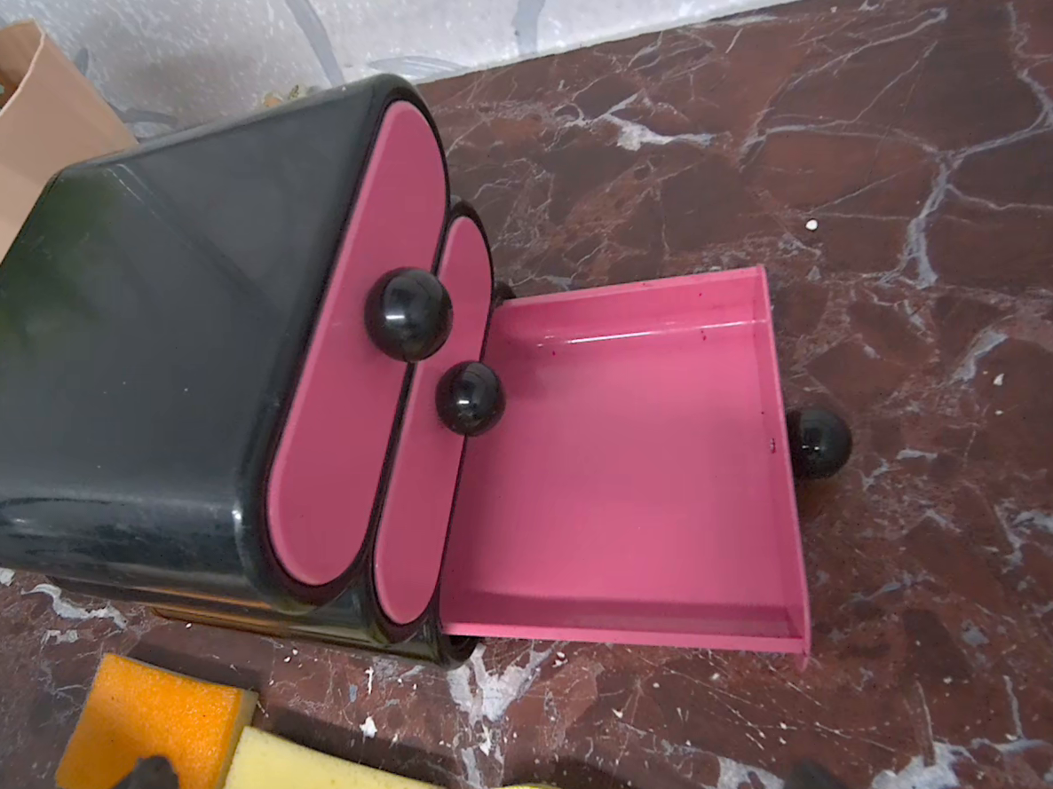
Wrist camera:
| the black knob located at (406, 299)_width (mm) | 30 |
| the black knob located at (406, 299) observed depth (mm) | 202 |
